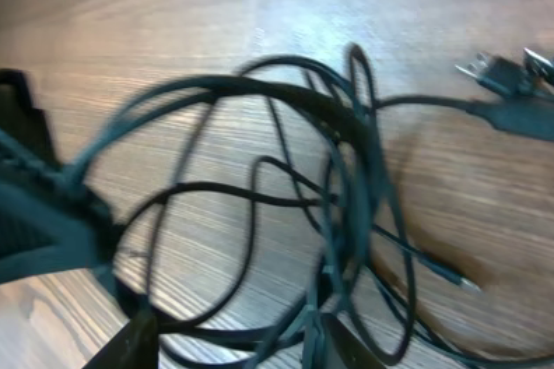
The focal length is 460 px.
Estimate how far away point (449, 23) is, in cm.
22.8
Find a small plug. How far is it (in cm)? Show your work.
Position in the image: (498, 74)
Edges: (473, 60), (531, 92)
Apparent size = √((531 - 473)² + (92 - 60)²) = 66 px
Actual size ≈ 3.0 cm
Distance from the camera = focal length × actual size / apparent size = 460 × 3.0 / 66 = 20.9 cm
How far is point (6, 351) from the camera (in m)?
0.60
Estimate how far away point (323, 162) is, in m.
0.27
